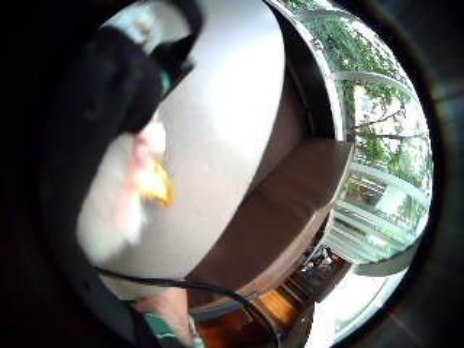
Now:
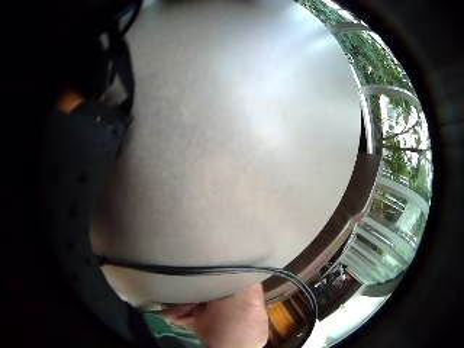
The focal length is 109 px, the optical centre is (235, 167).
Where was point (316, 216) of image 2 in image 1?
[154, 244]
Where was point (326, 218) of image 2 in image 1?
[196, 246]
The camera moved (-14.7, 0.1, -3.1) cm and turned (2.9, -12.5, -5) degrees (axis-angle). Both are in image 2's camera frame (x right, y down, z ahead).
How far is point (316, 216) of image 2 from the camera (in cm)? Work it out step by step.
Same point in image 1: (154, 244)
Lens distortion: too large to triangulate
Depth by eye ~ 10.1 cm
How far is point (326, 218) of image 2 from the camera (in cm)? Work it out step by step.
Same point in image 1: (196, 246)
Lens distortion: too large to triangulate
Depth by eye ~ 11.2 cm
